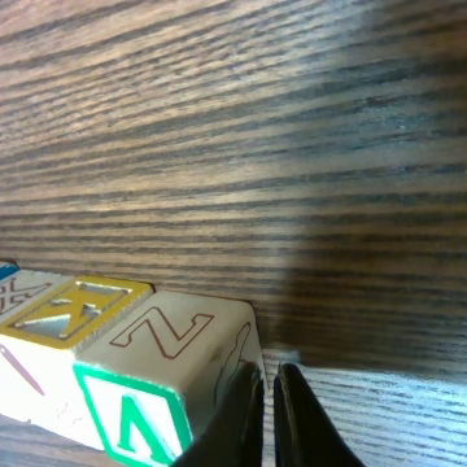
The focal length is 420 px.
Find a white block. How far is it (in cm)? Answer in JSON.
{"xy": [156, 369], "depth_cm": 8.2}
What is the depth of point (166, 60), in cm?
8.5
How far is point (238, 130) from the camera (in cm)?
8.4
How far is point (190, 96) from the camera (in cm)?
8.6
